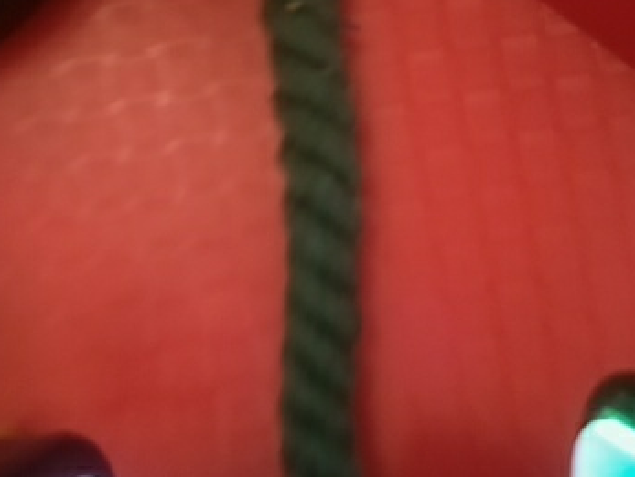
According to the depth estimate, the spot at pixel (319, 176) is 9.4 centimeters from the camera.
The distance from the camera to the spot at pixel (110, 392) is 9.5 centimeters.
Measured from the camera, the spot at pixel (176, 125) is 9.6 centimeters away.
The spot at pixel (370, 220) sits 9.5 centimeters from the camera.
